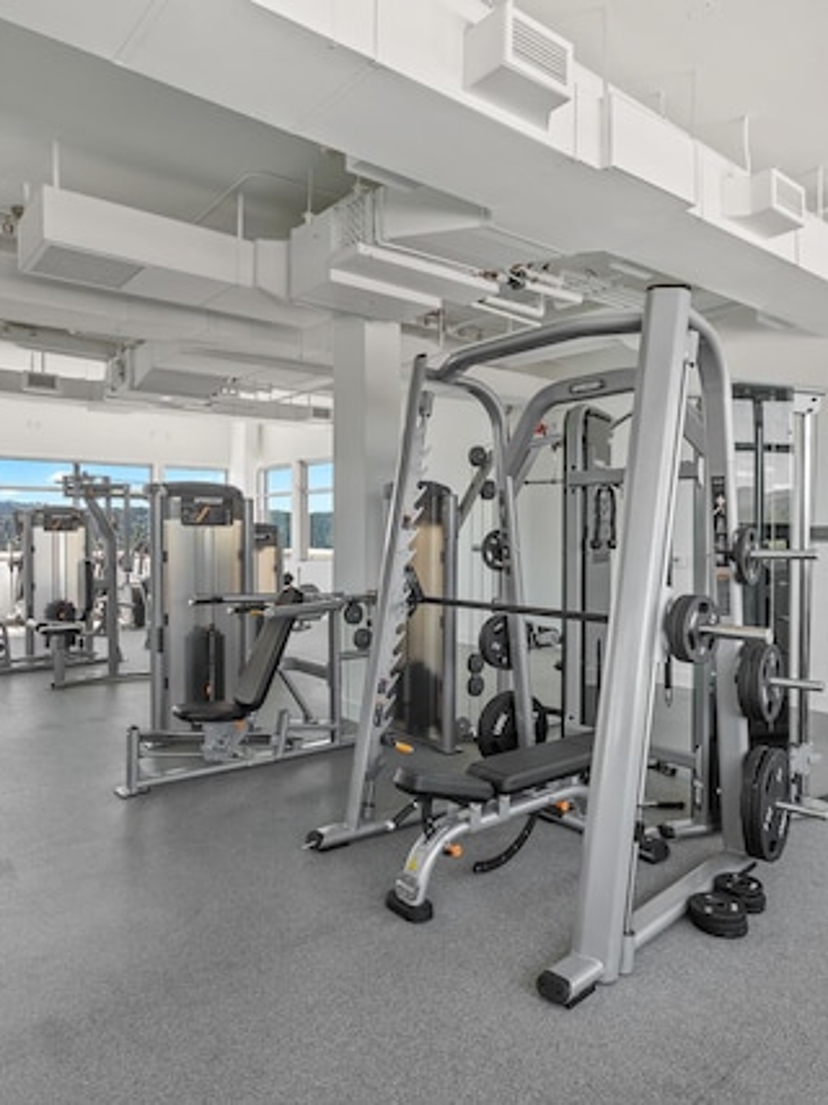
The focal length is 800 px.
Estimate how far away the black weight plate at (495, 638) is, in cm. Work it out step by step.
Opposite edges: (496, 614), (499, 670)
Real size ≈ 27.3 cm
Size in the image = √((499 - 496)² + (670 - 614)²) = 56 px
Distance from the camera = focal length · real size / size in the image = 800 · 27.3 / 56 = 390.0 cm
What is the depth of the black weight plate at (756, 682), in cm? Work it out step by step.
Opposite edges: (756, 639), (763, 725)
Real size ≈ 31.2 cm
Size in the image = √((763 - 756)² + (725 - 639)²) = 86 px
Distance from the camera = focal length · real size / size in the image = 800 · 31.2 / 86 = 290.2 cm
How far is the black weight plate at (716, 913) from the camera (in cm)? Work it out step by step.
Opposite edges: (685, 911), (749, 925)
Real size ≈ 22.0 cm
Size in the image = √((749 - 685)² + (925 - 911)²) = 66 px
Distance from the camera = focal length · real size / size in the image = 800 · 22.0 / 66 = 266.7 cm
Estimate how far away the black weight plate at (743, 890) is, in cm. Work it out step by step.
Opposite edges: (716, 876), (765, 909)
Real size ≈ 20.8 cm
Size in the image = √((765 - 716)² + (909 - 876)²) = 59 px
Distance from the camera = focal length · real size / size in the image = 800 · 20.8 / 59 = 282.0 cm
